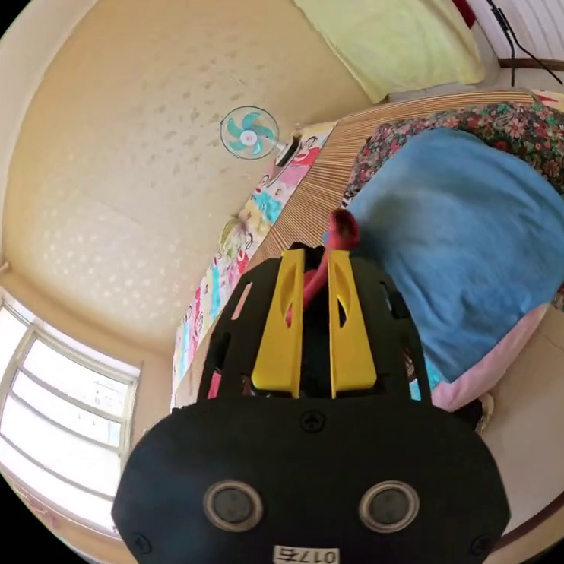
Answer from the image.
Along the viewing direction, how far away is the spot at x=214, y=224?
1705 millimetres
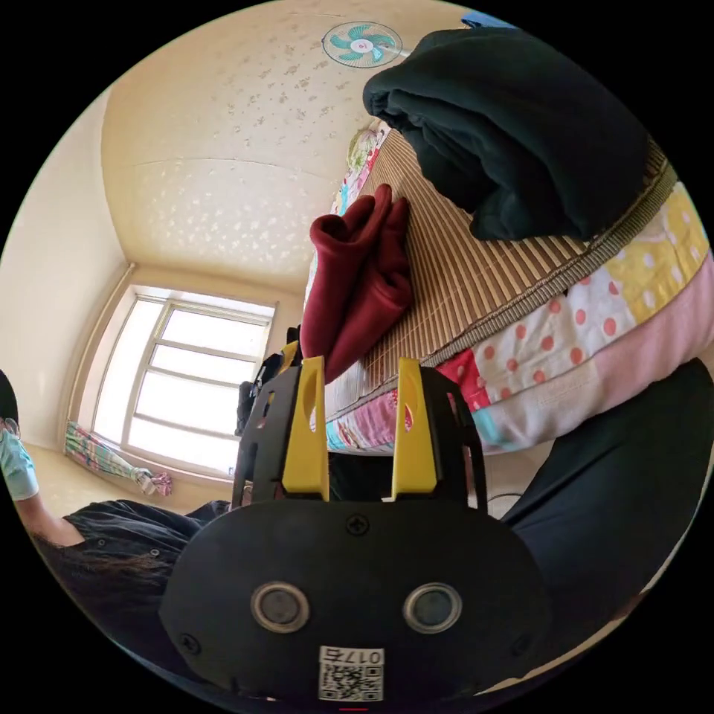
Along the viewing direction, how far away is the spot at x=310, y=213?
1550 millimetres
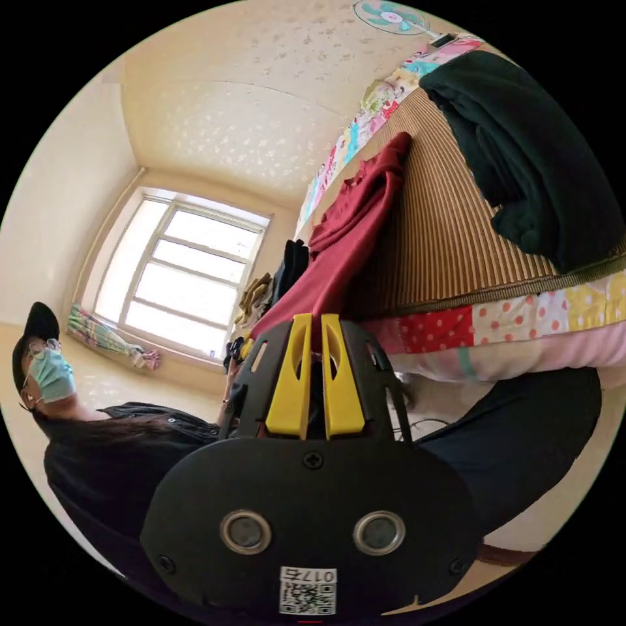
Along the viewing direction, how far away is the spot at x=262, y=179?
1799 millimetres
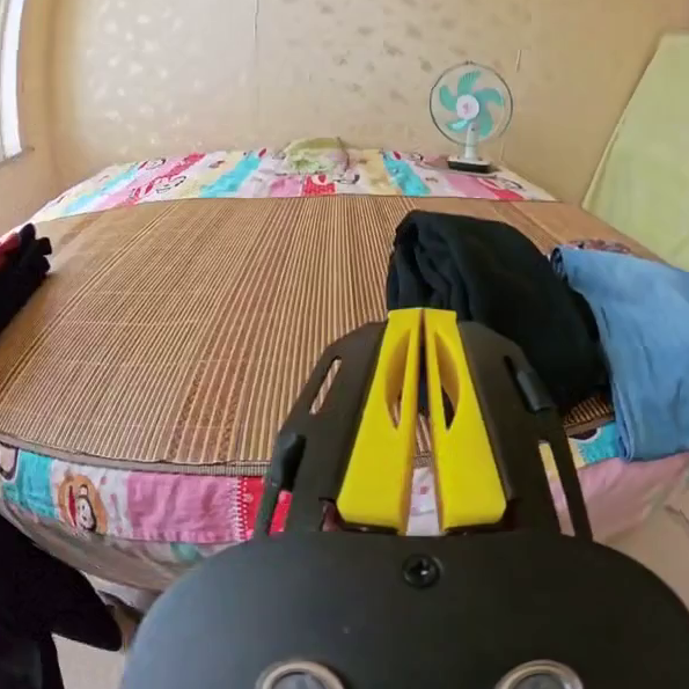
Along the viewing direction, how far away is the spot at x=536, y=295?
368 millimetres
